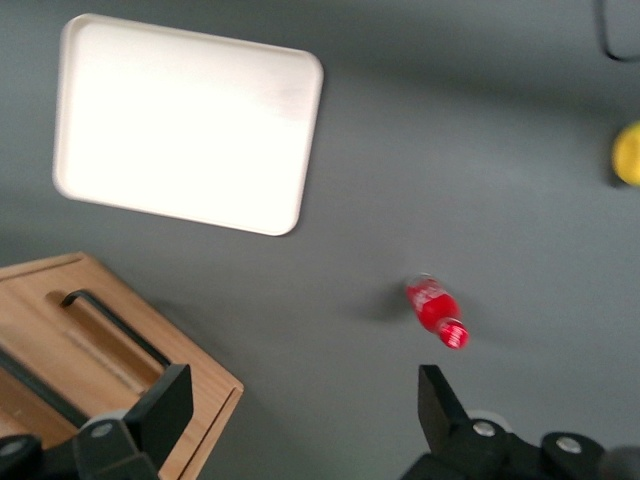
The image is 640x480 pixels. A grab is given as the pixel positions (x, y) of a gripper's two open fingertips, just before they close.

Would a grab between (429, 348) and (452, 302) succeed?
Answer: Yes

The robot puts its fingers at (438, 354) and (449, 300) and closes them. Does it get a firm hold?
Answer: Yes

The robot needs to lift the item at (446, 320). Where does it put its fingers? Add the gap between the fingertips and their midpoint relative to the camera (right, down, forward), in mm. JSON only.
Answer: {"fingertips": [[423, 333], [473, 324]], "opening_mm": 59, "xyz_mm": [146, 104, 452]}

